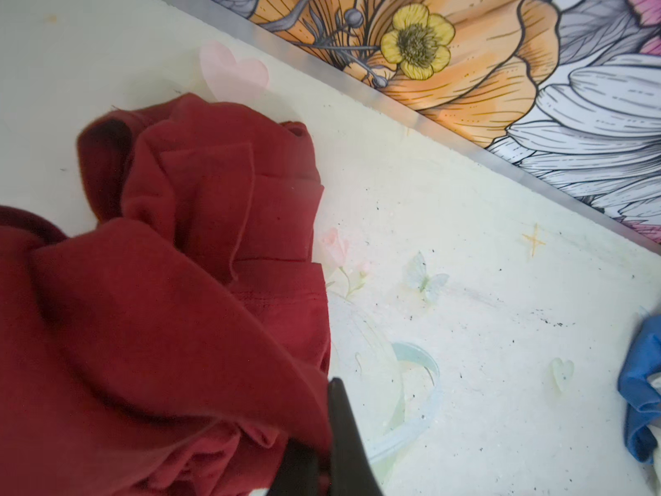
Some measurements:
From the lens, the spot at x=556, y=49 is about 0.198 m away.
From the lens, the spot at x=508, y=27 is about 0.193 m away.
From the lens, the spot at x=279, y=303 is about 0.162 m away.
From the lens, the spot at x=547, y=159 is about 0.310 m away.
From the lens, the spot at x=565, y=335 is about 0.315 m away.
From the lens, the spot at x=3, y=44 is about 0.168 m away.
